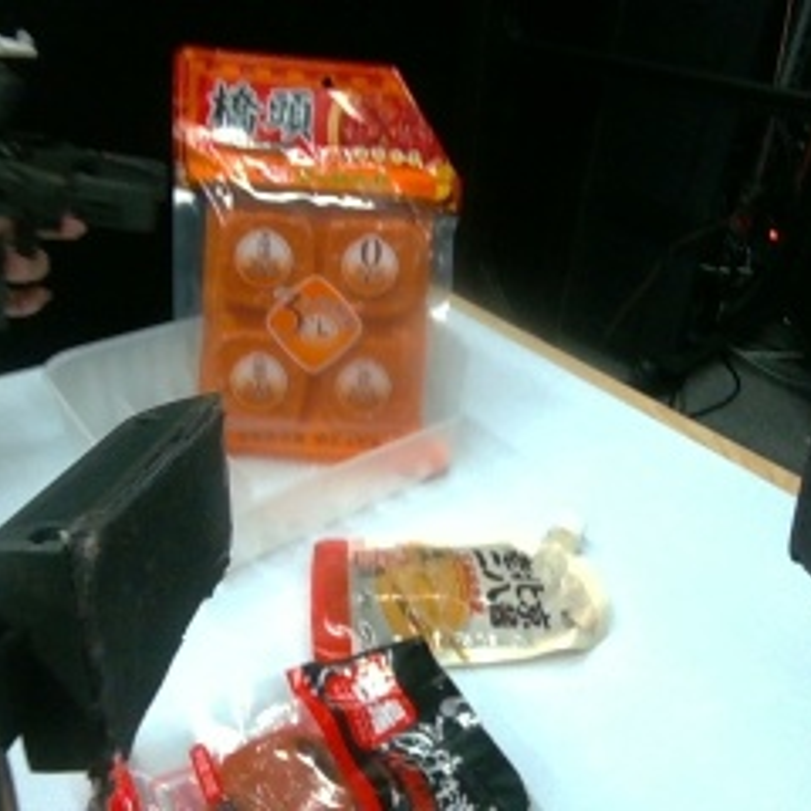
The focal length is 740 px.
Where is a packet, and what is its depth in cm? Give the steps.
Pixel: (501, 603)
Endpoints: (314, 605), (604, 592)
Size in pixels = sqrt((604 - 314)**2 + (605 - 592)**2) = 290 px
Physical size ~ 15.9 cm
Distance from the camera = focal length * physical size / size in pixels = 740 * 15.9 / 290 = 40.6 cm
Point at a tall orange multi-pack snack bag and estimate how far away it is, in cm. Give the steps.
Pixel: (312, 163)
Endpoints: (194, 255), (451, 255)
Size in pixels = 451 - 194 = 257 px
Physical size ~ 16.7 cm
Distance from the camera = focal length * physical size / size in pixels = 740 * 16.7 / 257 = 48.1 cm
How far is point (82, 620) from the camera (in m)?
0.065
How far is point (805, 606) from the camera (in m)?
0.429
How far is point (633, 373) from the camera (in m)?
1.864
